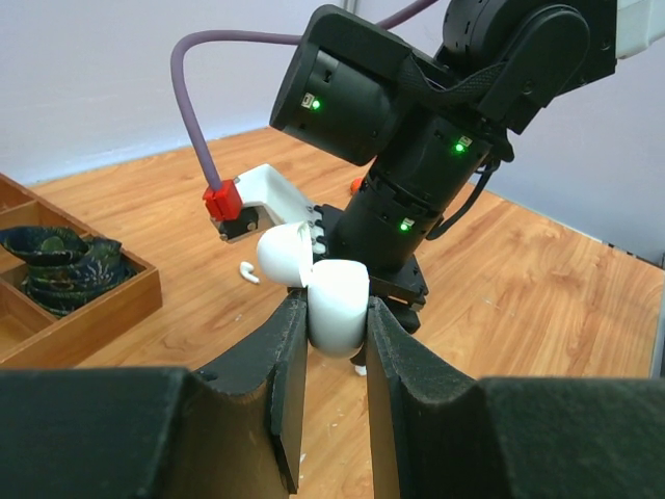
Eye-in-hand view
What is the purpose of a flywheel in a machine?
A flywheel stores rotational energy and helps keep the machine's speed steady.

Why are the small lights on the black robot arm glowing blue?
They are glowing green, not blue.

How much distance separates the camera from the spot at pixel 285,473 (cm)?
Somewhere near 9.2 centimetres.

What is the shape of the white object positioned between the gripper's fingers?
The white object has a smooth, rounded shape.

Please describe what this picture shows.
The picture shows a gripper at a smooth white object in front of a black robotic arm above a wooden surface, with a divided wooden tray holding dark, patterned items on the left.

